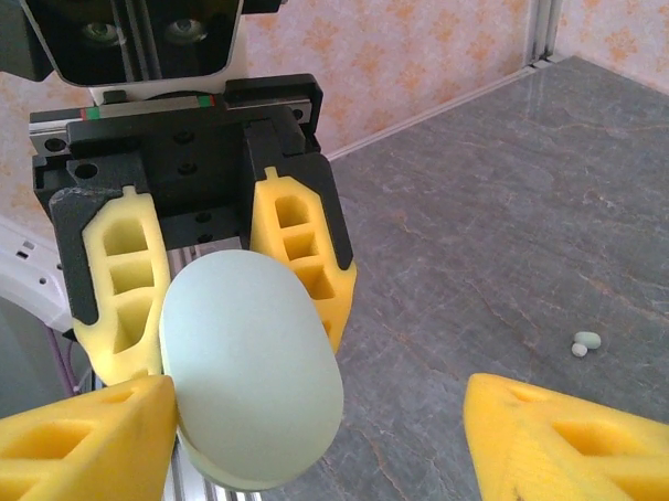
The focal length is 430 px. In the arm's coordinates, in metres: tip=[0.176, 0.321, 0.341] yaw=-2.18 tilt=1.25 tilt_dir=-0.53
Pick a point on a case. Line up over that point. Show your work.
Case: pixel (252, 369)
Where the gripper would land: (331, 412)
Error right in the picture ≈ -0.017 m
Error up in the picture ≈ 0.007 m
Picture right, in the arm's axes = (cos(yaw), sin(yaw)) = (cos(-2.18), sin(-2.18)) = (-0.572, -0.820)
Picture up, in the arm's axes = (-sin(yaw), cos(yaw)) = (0.820, -0.572)
Move = error right × picture right + error up × picture up = -0.017 × (-0.572, -0.820) + 0.007 × (0.820, -0.572) = (0.015, 0.010) m
Goal = tip + move = (0.176, 0.321) + (0.015, 0.010) = (0.191, 0.331) m
Distance to move = √(0.015² + 0.010²) = 0.018 m
Lined up before moving (within 0.02 m)? 0.018 < 0.02, so yes
